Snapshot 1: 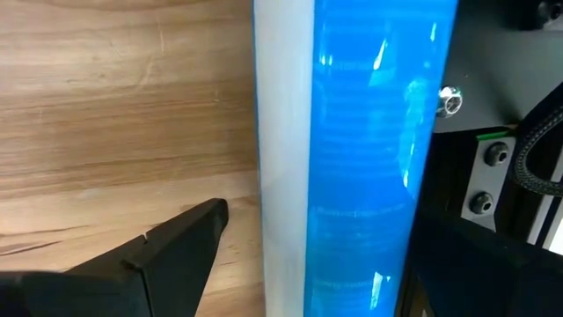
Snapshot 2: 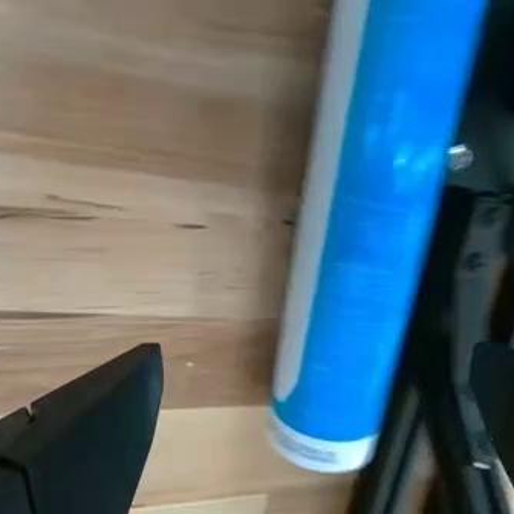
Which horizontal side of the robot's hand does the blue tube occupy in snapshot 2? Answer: Right.
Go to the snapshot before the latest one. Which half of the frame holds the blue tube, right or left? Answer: Right.
